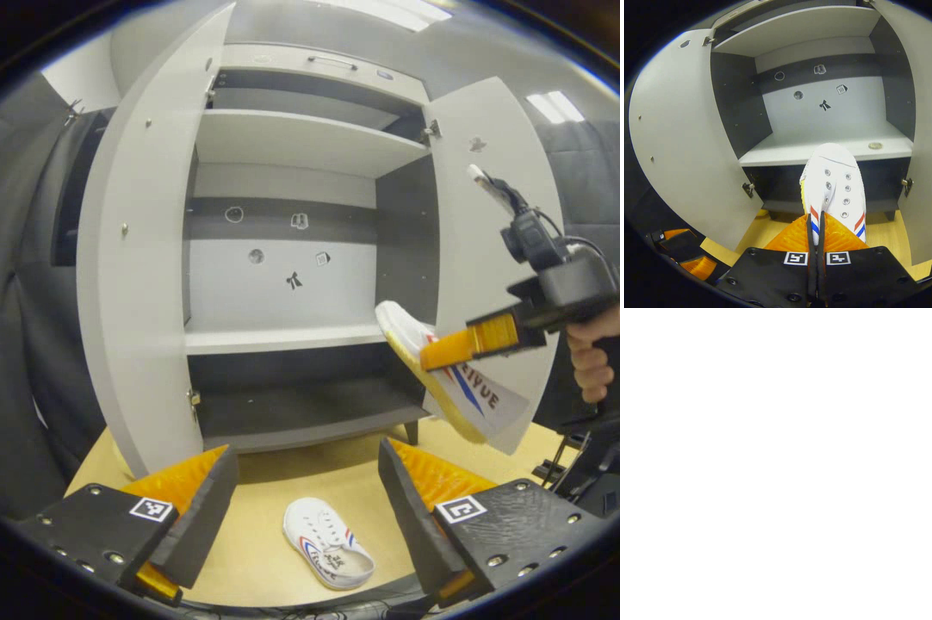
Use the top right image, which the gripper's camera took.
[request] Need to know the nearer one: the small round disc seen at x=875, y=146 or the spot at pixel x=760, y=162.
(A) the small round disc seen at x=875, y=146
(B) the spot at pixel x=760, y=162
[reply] A
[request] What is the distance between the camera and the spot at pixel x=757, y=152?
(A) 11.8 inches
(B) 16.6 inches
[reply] B
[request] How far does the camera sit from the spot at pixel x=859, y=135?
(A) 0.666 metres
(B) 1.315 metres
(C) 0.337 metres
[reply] C
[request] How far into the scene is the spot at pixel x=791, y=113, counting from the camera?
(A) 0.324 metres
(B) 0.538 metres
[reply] B
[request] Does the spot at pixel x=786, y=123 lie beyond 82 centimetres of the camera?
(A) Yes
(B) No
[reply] B
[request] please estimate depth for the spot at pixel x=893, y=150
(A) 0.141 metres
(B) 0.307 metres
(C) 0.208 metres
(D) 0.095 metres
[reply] C
